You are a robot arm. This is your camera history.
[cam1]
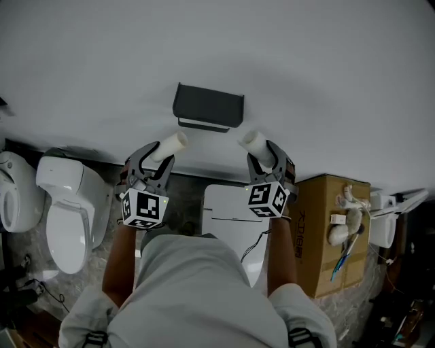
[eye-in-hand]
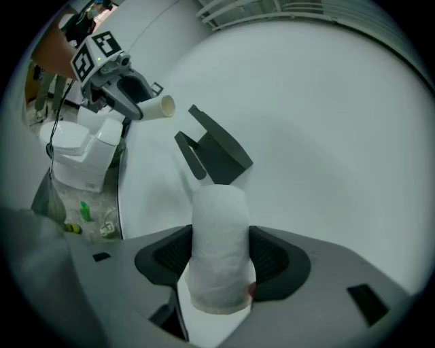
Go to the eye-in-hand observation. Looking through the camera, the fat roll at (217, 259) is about 7 centimeters away.
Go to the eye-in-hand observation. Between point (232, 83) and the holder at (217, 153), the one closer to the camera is the holder at (217, 153).
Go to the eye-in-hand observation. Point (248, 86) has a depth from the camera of 26 centimeters.
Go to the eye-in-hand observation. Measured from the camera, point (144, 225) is 39 centimeters away.
